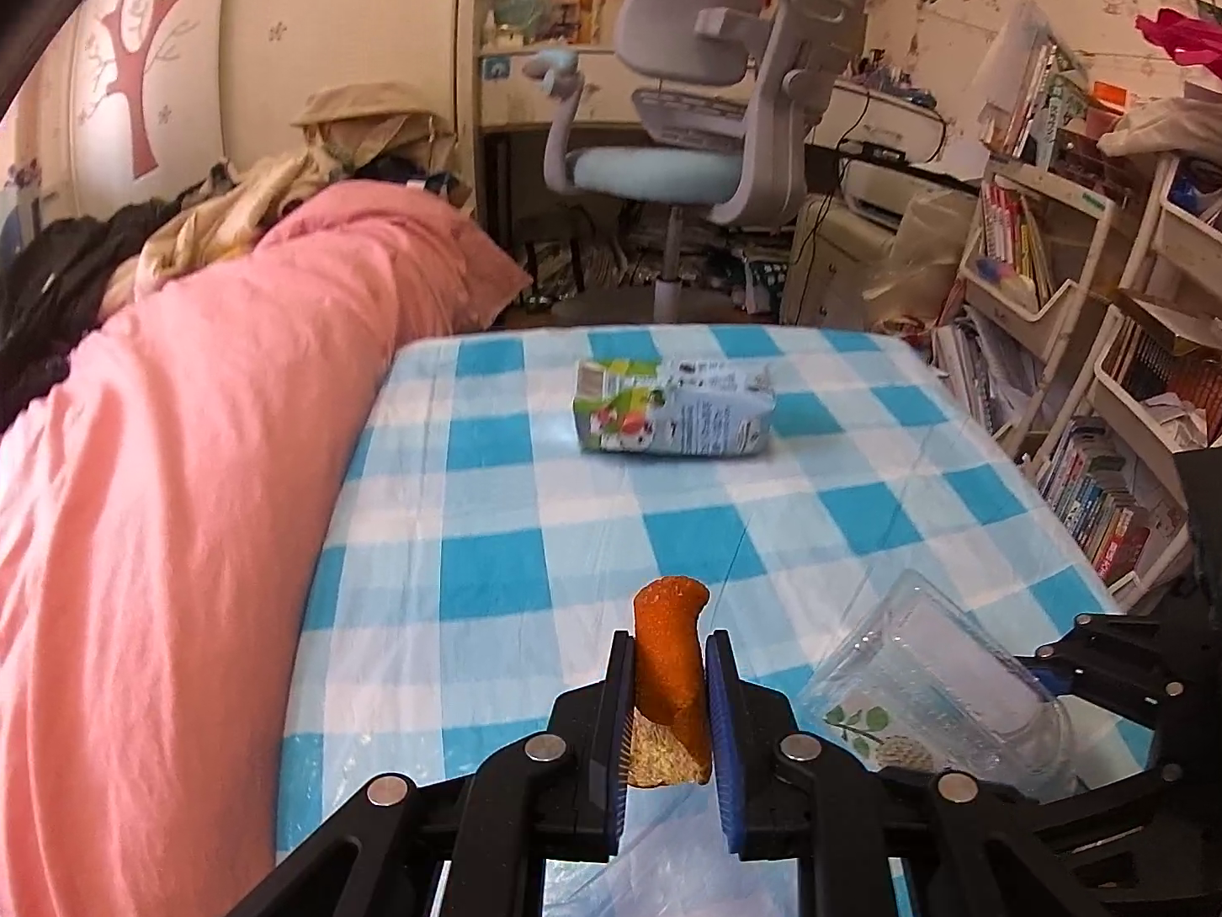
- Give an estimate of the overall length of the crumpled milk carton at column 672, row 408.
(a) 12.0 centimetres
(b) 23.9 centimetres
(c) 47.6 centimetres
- (a) 12.0 centimetres
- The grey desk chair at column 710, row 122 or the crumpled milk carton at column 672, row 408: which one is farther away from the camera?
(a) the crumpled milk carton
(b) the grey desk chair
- (b) the grey desk chair
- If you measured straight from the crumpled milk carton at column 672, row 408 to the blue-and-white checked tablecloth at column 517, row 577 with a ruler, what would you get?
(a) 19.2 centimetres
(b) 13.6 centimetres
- (b) 13.6 centimetres
